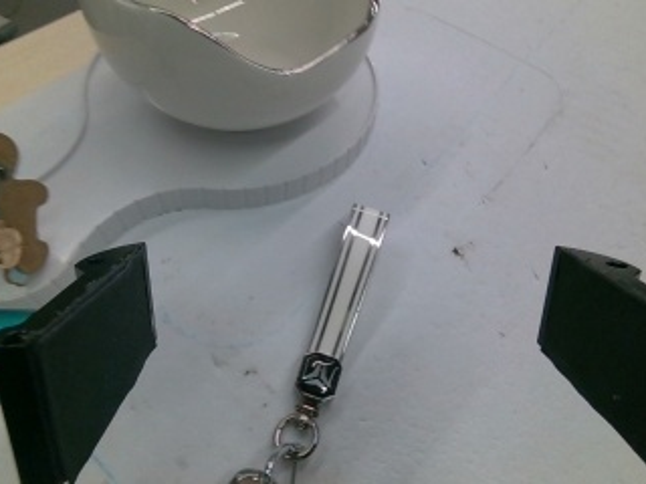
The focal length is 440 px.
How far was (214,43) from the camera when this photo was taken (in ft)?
0.518

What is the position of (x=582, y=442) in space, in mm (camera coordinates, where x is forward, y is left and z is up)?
(176, -102, -79)

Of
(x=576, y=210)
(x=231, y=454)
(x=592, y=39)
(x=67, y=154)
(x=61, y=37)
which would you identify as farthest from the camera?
(x=592, y=39)

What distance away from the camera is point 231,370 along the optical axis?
0.177 meters

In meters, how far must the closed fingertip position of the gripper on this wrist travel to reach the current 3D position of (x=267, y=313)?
0.086

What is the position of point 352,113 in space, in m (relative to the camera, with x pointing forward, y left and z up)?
(0.242, -0.016, 0.071)

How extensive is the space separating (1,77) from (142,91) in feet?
0.518

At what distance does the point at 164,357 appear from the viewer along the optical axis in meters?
0.177

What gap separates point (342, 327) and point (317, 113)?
121 mm

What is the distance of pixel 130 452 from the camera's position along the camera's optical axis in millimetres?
157

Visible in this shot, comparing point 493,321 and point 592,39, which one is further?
point 592,39

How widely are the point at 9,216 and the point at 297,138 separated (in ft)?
0.441

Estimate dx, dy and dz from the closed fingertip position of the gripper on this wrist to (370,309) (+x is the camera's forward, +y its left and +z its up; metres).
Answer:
(0.083, -0.017, -0.023)

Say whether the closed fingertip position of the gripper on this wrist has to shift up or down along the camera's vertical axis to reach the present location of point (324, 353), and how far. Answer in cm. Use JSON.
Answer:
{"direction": "down", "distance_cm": 3.7}

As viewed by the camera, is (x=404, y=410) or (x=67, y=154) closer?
(x=404, y=410)

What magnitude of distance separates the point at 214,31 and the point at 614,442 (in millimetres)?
267

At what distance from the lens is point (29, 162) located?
20.8cm

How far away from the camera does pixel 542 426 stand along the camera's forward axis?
17.8cm

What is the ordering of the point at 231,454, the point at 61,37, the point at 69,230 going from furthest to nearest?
1. the point at 61,37
2. the point at 69,230
3. the point at 231,454

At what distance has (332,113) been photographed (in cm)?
24.0

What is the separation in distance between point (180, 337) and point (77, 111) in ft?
0.458

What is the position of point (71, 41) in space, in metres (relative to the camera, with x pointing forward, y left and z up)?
(0.296, 0.176, 0.140)

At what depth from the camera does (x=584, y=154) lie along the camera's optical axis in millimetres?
262

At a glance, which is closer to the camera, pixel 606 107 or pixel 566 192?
pixel 566 192

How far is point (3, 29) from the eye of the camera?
116.6 centimetres

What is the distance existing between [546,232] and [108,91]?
246mm

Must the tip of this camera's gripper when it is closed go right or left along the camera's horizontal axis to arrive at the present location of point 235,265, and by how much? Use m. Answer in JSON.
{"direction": "left", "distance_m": 0.045}
